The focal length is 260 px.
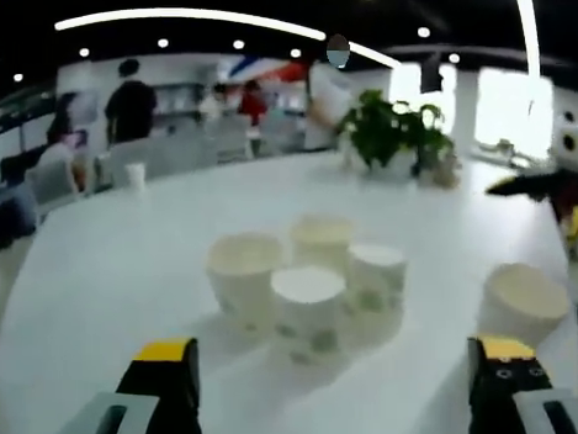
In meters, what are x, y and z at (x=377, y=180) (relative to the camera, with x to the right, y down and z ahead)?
(0.283, -0.119, 0.807)

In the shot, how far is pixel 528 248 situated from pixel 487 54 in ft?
17.754

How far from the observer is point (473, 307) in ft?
0.771

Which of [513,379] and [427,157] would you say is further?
[427,157]

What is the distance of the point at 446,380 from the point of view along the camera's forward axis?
0.157m

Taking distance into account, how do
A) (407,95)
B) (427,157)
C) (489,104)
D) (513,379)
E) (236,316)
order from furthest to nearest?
1. (407,95)
2. (489,104)
3. (427,157)
4. (236,316)
5. (513,379)

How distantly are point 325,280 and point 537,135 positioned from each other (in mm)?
5236

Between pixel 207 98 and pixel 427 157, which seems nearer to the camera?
pixel 427 157

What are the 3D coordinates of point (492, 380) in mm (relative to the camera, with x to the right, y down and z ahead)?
(68, 56, 57)

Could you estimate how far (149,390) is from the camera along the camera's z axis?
0.064 m

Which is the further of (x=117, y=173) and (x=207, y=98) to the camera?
(x=207, y=98)

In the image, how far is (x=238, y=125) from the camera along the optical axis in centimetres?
281.0

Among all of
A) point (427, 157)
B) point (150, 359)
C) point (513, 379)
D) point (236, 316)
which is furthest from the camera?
point (427, 157)

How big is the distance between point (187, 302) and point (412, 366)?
0.242 meters

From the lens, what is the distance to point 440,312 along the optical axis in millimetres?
238

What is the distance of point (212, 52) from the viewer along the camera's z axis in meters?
4.198

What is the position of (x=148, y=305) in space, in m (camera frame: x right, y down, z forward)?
(-0.170, 0.100, 0.267)

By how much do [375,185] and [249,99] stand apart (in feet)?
14.011

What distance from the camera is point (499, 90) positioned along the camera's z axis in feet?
10.787

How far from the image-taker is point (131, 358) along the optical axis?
19.1 cm

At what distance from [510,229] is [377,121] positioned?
48.9cm

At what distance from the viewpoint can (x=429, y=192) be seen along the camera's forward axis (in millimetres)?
684

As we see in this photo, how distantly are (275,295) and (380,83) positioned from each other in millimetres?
6055
